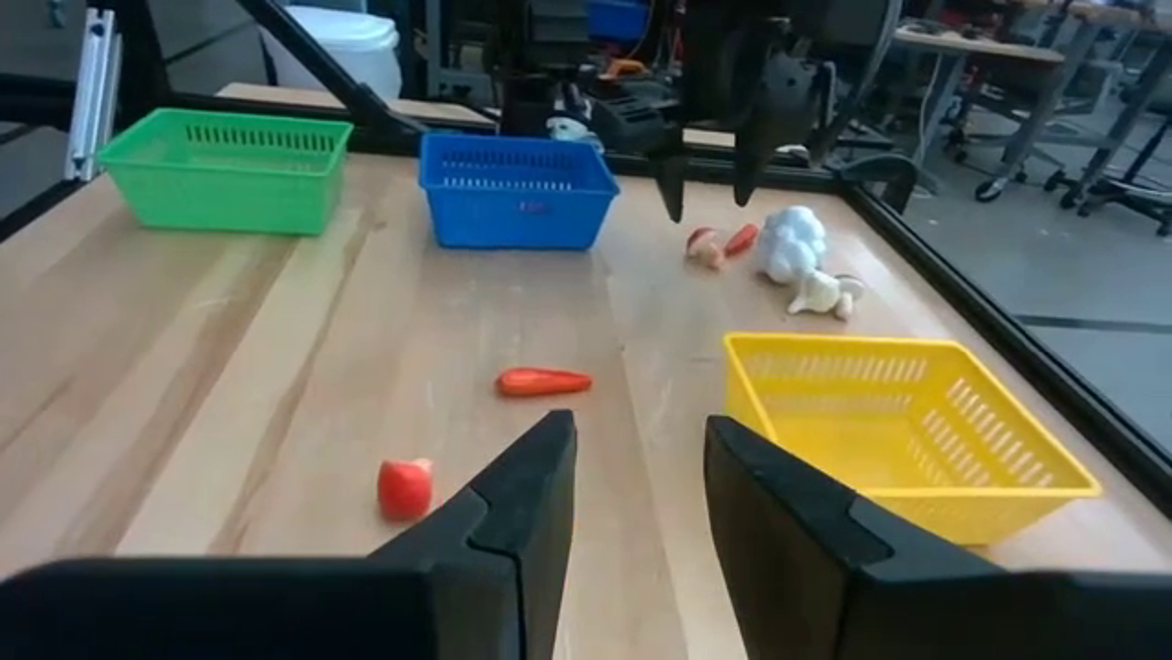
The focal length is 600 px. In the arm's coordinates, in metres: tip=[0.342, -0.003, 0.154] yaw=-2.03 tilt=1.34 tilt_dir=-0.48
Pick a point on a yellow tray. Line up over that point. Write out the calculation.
Yellow tray: at (889, 411)
Spot straight below the gripper: below the picture
Gap right in the picture ≈ 0.185 m
Gap up in the picture ≈ 0.193 m
Picture right, in the arm's axes = (cos(yaw), sin(yaw)) = (cos(-2.03), sin(-2.03)) = (-0.443, -0.896)
Picture up, in the arm's axes = (-sin(yaw), cos(yaw)) = (0.896, -0.443)
Move = gap right · picture right + gap up · picture up = 0.185 · (-0.443, -0.896) + 0.193 · (0.896, -0.443) = (0.091, -0.251) m
Target = tip + move = (0.342, -0.003) + (0.091, -0.251) = (0.433, -0.254) m
Length of the move = √(0.091² + (-0.251)²) = 0.267 m
Already lined up (within 0.02 m)? 0.267 ≥ 0.02, so no
